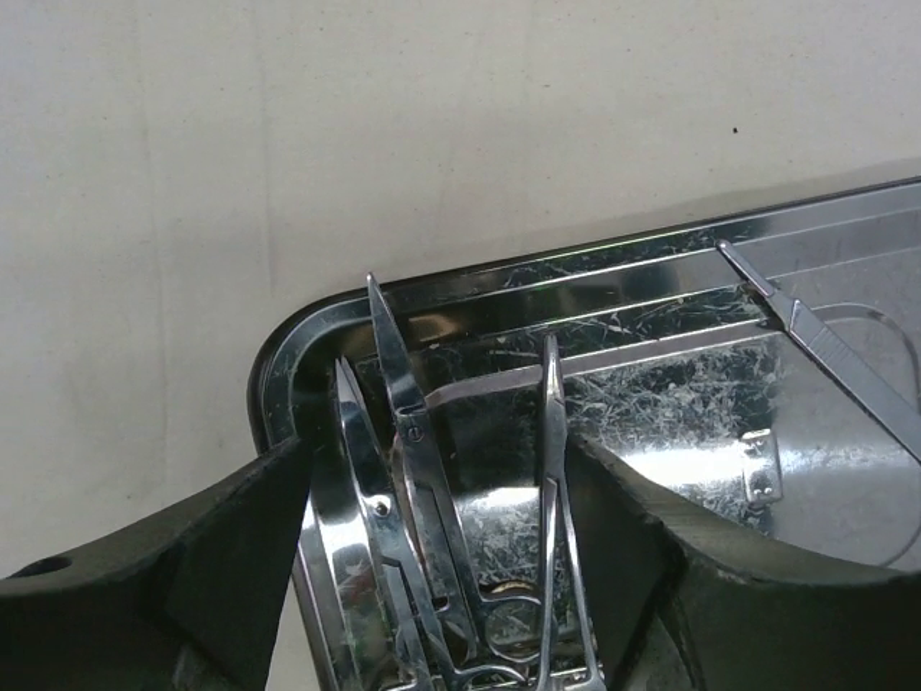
(1) Quick one: lateral offset from the jaws to the thin silver instrument near 803,327? In inches, please. Round it.
Solution: 4 in right
(2) Along the viewing direction, how far away is the thin silver instrument near 803,327? In inches, please. Round it.
Solution: Approximately 7 in
